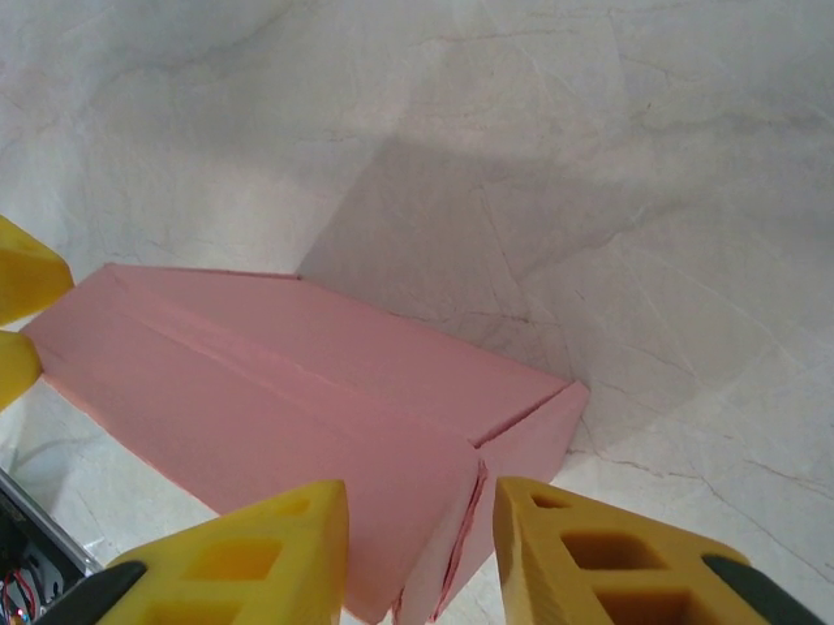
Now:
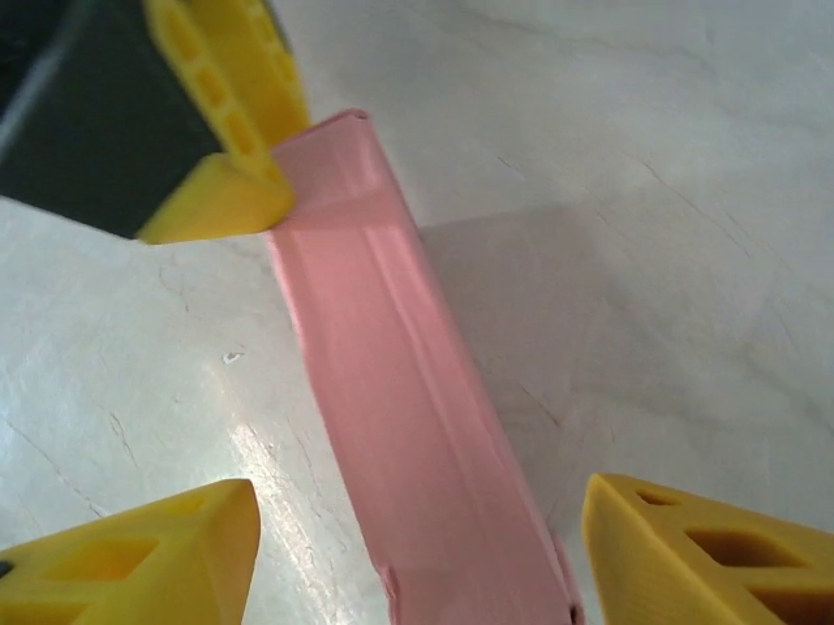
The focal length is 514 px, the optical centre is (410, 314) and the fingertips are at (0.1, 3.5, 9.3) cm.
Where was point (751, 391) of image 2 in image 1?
[670, 153]
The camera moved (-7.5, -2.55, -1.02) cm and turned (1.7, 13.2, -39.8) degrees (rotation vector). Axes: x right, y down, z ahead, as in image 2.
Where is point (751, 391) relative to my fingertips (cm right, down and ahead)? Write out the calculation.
Match in image 1: (670, 153)
Lens distortion: small
With the camera's turn undone = (670, 153) rotated by (-1.7, -13.2, 39.8) degrees = (574, 329)
Parallax in x = 574 - 751 = -177 px
Pixels from centre = 574 - 410 = 164 px
Depth = (focal length * move right - pixels from centre * move ahead) / parallax = (514 * (-7.5) - 164 * (-1.02)) / (-177) = (-3855 - (-167.28)) / (-177) = -3687.72 / (-177) = 20.8 cm
Right of the camera: about 14.0 cm
Down from the camera: about 3.2 cm
Offset = (right, down, depth) - fingertips = (14.0, 3.2, 20.8) - (0.1, 3.5, 9.3) = (13.9, -0.3, 11.5) cm
Would the fingertips close on that exact spot? no
